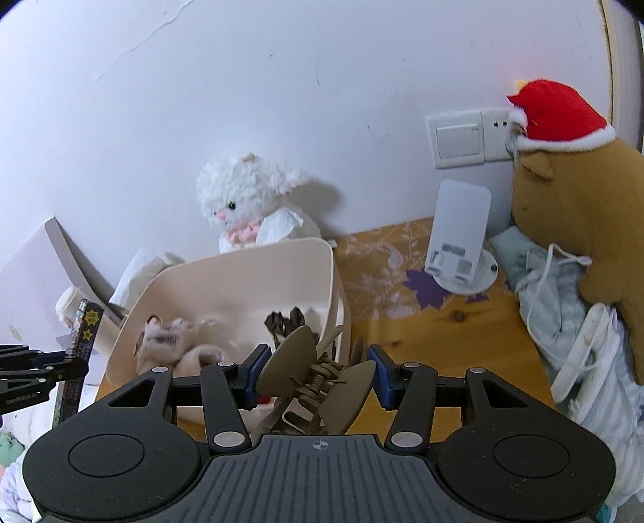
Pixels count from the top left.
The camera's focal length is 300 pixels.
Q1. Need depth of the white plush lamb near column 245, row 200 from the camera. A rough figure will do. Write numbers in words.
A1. thirty-seven centimetres

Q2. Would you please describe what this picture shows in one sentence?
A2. A gripper reaches over a wooden surface holding a pale bin of small items, with plush toys, a white stand and some fabric nearby against a white wall.

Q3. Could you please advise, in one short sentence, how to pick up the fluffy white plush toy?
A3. Grip it gently around its soft body and lift it slowly.

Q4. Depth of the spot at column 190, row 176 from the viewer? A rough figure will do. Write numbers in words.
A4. forty-five centimetres

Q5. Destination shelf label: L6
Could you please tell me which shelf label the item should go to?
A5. Shelf L6

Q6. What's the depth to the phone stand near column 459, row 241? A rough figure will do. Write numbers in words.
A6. thirty-three centimetres

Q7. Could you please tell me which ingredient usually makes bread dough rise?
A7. Yeast

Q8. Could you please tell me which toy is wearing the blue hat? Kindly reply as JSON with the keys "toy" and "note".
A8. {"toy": "brown plush toy", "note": "The hat is red with white trim, not blue."}

